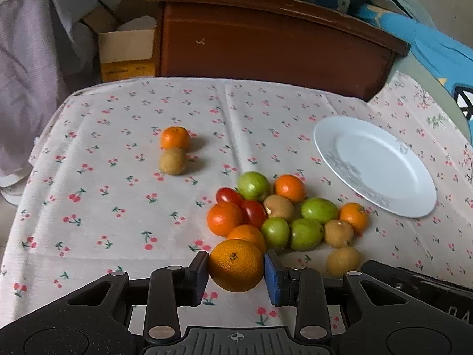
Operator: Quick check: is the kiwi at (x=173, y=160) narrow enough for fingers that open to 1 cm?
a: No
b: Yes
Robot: a
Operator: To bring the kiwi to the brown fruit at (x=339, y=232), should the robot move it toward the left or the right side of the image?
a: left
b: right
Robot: b
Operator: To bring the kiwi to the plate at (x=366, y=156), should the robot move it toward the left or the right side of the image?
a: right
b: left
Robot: a
